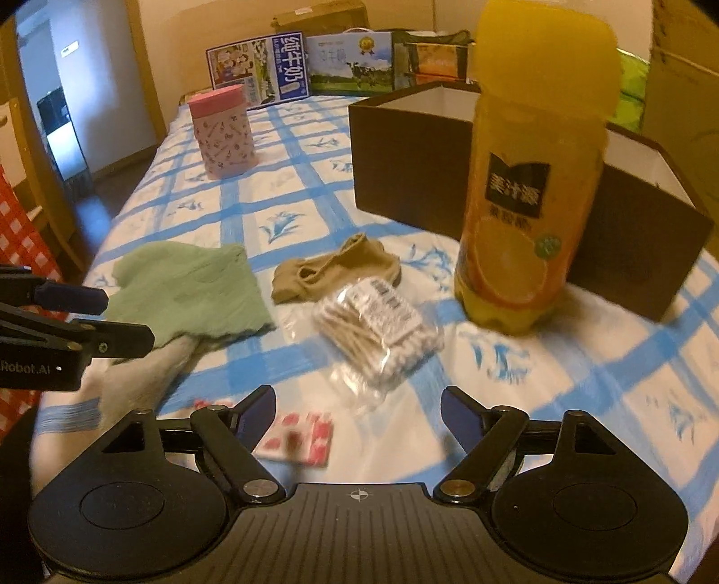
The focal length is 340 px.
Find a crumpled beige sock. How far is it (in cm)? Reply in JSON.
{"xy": [337, 270], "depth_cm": 25.8}
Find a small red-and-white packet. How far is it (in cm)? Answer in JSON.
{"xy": [297, 438], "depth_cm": 18.0}
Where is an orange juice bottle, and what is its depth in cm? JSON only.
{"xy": [535, 180], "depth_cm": 15.1}
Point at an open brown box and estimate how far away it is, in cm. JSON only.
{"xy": [405, 162], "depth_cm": 28.1}
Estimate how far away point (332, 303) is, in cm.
23.2
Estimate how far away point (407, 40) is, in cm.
67.4
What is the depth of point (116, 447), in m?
0.062
